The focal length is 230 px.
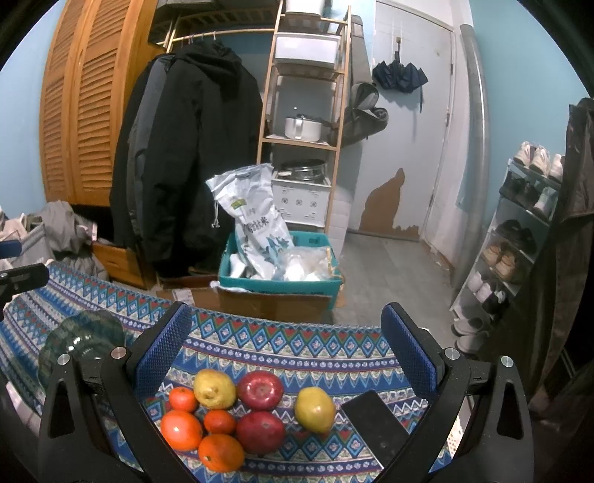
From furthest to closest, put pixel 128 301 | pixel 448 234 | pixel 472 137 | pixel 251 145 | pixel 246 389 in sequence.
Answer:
pixel 448 234, pixel 472 137, pixel 251 145, pixel 128 301, pixel 246 389

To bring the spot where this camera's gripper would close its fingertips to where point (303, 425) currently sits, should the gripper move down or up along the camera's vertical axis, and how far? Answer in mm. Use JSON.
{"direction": "down", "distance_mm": 244}

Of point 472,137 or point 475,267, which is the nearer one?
point 475,267

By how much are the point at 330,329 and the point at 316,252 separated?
9.50 inches

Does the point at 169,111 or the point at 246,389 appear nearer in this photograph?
the point at 246,389

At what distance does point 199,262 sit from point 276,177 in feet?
1.73

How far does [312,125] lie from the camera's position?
0.79m

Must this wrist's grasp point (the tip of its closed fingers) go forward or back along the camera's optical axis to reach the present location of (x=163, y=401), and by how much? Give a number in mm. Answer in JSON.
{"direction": "forward", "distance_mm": 137}

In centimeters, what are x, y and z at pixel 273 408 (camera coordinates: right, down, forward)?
(-2.3, 28.0, 30.5)

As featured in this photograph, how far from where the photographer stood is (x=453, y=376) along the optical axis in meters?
0.05

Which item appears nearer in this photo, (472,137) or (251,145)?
(251,145)

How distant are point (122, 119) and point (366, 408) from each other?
1.07m

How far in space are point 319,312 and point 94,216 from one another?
1190 mm

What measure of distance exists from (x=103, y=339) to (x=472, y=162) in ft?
6.67

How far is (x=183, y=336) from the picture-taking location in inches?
3.77

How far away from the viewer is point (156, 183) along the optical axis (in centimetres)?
57.8

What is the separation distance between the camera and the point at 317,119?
80.5 cm

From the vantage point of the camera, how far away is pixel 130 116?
56.8 cm

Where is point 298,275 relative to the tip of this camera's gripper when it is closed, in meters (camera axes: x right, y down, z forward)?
(0.031, 0.067, 0.535)

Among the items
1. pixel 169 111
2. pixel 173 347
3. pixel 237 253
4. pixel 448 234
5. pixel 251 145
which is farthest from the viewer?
pixel 448 234

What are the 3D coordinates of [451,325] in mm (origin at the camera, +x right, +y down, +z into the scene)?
(881, 457, 933)

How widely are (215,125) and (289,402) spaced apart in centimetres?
74.9

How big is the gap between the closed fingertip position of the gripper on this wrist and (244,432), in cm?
24.8

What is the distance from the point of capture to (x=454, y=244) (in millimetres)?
1392

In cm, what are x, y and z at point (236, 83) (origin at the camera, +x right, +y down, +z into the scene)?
(-20.0, -61.6, 73.3)

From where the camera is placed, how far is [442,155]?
1428mm

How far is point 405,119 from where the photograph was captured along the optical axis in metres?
1.34
